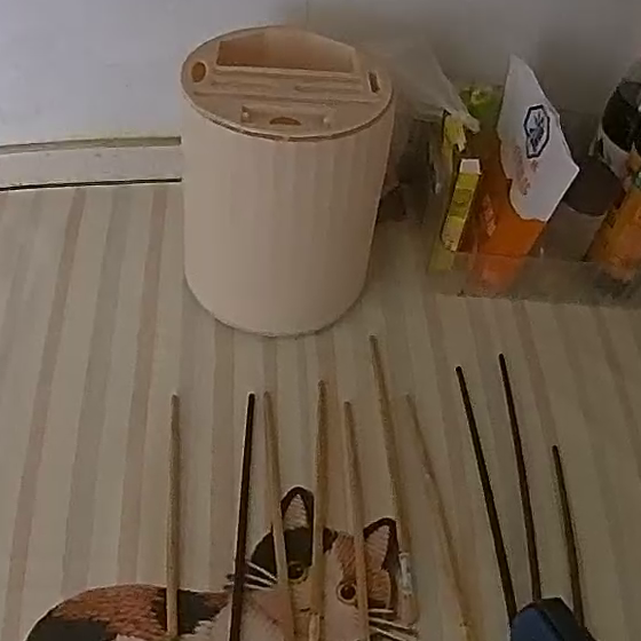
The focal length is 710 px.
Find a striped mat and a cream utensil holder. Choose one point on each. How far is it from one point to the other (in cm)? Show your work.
Striped mat: pixel (6, 353), depth ~ 54.2 cm
Cream utensil holder: pixel (284, 192), depth ~ 41.7 cm
Difference in the image plane ~ 22.8 cm
Depth difference = 54.2 - 41.7 = 12.5 cm
Distance = sqrt(difference in the image plane**2 + depth difference**2) = sqrt(22.8**2 + 12.5**2) = 26.0 cm
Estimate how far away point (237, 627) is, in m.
0.437
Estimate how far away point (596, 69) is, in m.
0.508
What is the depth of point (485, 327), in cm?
55.3
